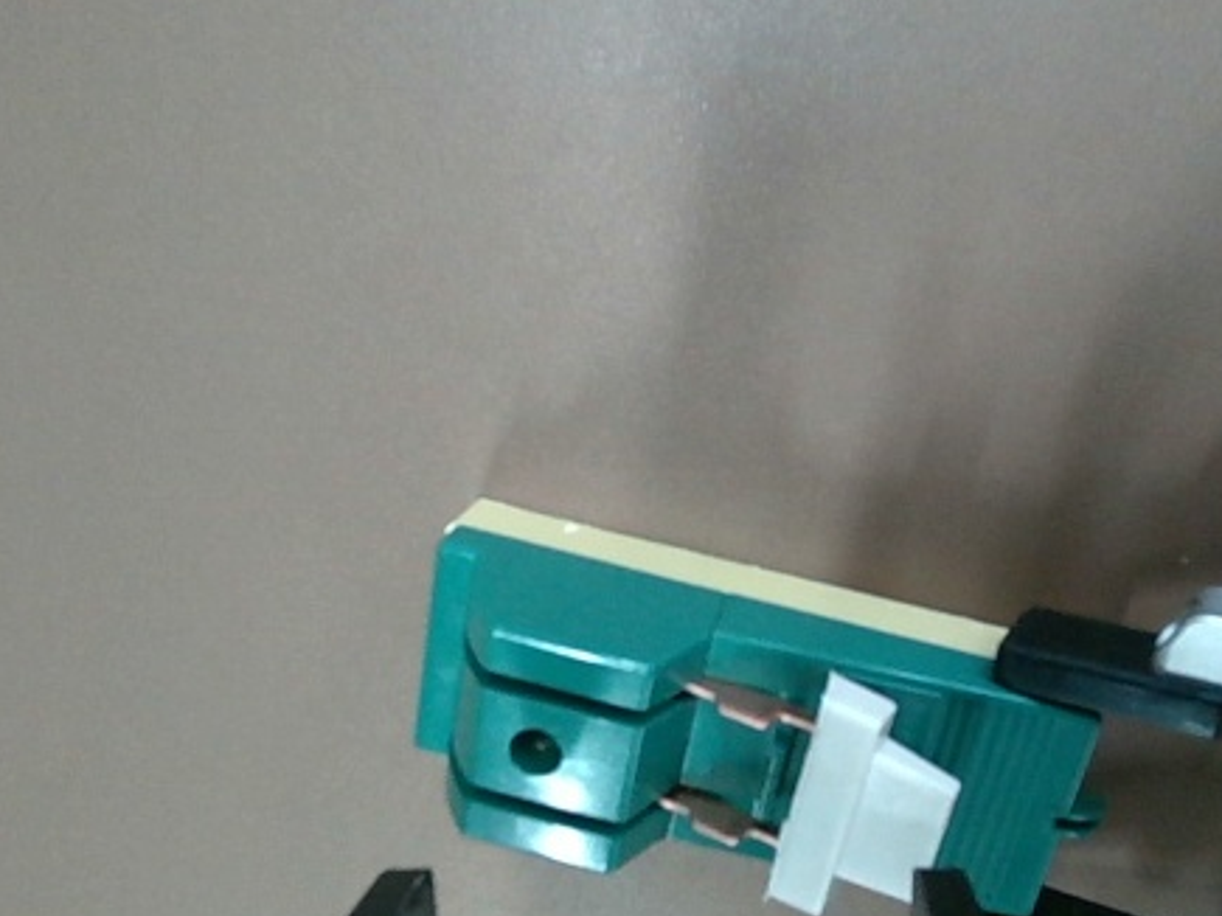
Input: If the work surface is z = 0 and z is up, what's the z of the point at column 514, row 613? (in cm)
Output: 4.1
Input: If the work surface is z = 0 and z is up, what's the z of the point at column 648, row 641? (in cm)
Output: 4.0
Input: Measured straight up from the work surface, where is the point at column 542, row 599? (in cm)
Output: 3.5
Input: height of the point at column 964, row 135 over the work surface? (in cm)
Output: 0.0
